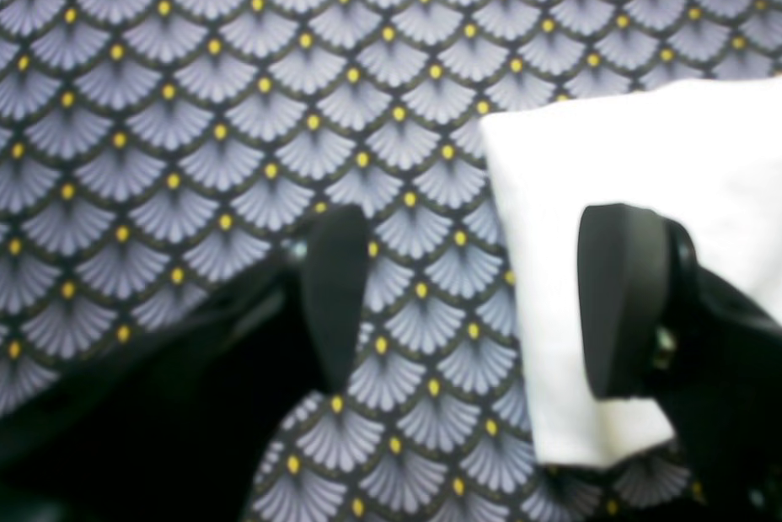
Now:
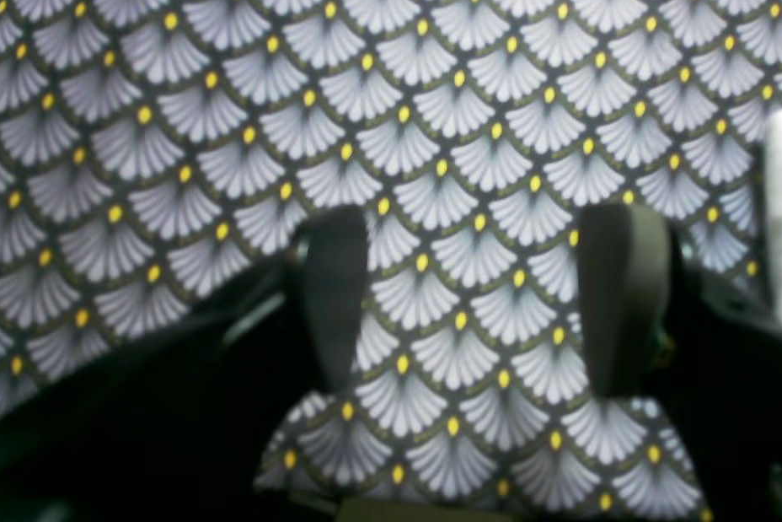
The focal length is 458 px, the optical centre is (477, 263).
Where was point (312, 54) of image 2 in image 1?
[12, 206]
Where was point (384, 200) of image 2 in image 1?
[124, 329]
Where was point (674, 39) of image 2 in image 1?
[378, 84]
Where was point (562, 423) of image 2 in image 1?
[360, 488]
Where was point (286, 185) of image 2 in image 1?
[17, 346]
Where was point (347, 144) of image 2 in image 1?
[71, 285]
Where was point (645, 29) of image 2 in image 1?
[347, 83]
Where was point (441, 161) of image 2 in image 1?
[174, 272]
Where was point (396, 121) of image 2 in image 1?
[117, 246]
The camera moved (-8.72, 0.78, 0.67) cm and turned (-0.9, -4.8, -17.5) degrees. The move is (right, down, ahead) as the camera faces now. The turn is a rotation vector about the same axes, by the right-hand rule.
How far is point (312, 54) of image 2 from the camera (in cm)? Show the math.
Match in image 1: (12, 206)
Lens distortion: too large to triangulate
Depth ≈ 18.8 cm
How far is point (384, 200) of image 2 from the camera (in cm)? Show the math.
Match in image 1: (124, 329)
Lens distortion: small
Corrected for the turn = (124, 329) rotated by (0.9, 4.8, 17.5) degrees = (179, 221)
Shift in x = 179 − 384 = -205 px
Pixels from centre = 179 − 477 = -298 px
Depth = (focal length × move right − pixels from centre × move ahead) ÷ shift = (458 × (-8.72) − (-298) × 0.67) ÷ (-205) = (-3993.76 − (-199.66)) ÷ (-205) = -3794.1 ÷ (-205) = 18.5 cm
